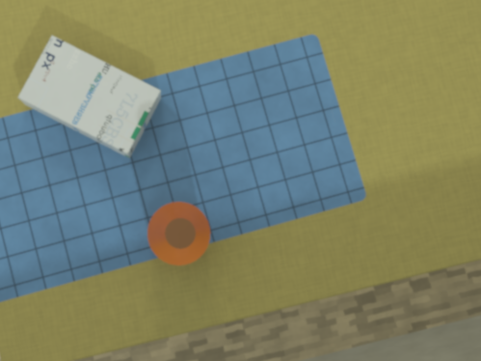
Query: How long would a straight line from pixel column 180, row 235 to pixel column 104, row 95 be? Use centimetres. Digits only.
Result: 23.7
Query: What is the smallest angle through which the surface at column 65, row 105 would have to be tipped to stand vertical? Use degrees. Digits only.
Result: 90
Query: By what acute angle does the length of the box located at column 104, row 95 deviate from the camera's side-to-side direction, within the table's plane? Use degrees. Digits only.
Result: 27
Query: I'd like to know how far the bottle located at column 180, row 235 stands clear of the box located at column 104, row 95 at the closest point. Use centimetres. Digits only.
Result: 7.8
